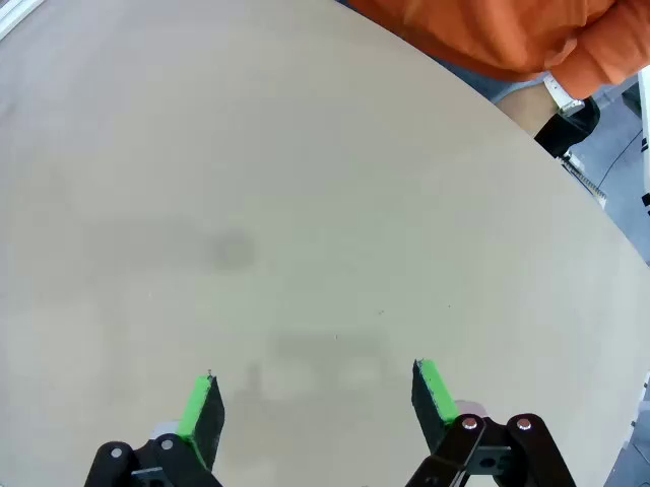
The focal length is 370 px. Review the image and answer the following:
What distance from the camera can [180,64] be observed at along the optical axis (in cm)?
26.1

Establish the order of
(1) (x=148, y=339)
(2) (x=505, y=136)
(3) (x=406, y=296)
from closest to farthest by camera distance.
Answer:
(1) (x=148, y=339)
(3) (x=406, y=296)
(2) (x=505, y=136)

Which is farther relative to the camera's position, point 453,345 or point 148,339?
point 453,345

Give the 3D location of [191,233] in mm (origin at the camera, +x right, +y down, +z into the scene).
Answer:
(-94, -12, 246)

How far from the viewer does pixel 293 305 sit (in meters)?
0.250

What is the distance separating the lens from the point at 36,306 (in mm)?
220

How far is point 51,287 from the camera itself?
22.4 centimetres

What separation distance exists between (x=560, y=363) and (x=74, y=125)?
46.8 cm

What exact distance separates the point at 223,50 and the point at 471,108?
22.1 centimetres

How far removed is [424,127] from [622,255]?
26.0cm

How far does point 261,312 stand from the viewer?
0.247 m

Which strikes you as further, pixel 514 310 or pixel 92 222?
pixel 514 310

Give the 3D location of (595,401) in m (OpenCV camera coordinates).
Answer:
(0.272, 0.152, 0.276)

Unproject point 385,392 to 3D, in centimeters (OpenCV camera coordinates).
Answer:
(4.3, 10.3, 25.1)

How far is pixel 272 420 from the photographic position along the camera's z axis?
0.781 feet

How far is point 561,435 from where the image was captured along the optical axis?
0.266m

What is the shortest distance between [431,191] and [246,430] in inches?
8.88

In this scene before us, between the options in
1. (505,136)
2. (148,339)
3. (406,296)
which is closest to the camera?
(148,339)

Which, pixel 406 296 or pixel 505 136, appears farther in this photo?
pixel 505 136

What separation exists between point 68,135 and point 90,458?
0.850 feet

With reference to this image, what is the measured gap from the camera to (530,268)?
281mm

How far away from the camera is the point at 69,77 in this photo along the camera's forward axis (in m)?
0.245

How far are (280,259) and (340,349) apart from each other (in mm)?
76
